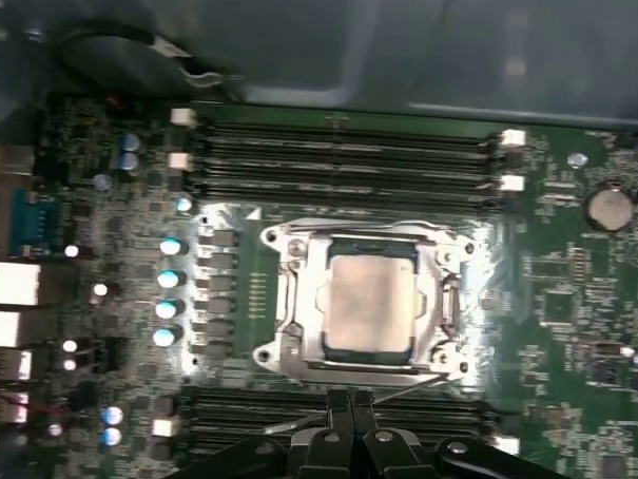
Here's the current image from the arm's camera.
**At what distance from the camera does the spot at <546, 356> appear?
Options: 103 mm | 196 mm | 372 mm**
196 mm

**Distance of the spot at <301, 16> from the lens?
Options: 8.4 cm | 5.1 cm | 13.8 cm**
13.8 cm

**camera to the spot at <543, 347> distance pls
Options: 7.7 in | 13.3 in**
7.7 in

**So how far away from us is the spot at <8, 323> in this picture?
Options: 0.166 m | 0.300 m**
0.166 m

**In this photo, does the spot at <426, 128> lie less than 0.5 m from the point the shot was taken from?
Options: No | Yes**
Yes

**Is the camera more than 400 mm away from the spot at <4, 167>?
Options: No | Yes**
No

